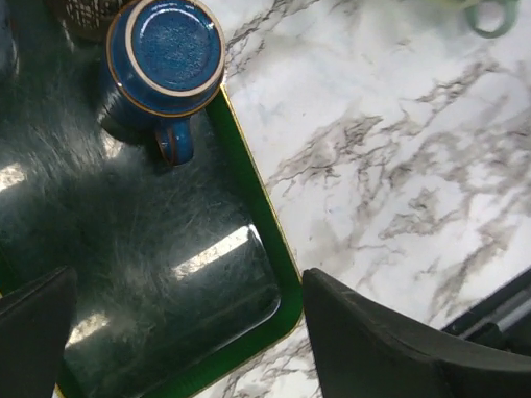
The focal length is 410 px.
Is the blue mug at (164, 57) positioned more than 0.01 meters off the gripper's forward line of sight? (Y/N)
Y
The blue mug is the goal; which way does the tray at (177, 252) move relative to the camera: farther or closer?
closer
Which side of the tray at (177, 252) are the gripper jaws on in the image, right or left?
right
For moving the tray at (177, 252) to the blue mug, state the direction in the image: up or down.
up
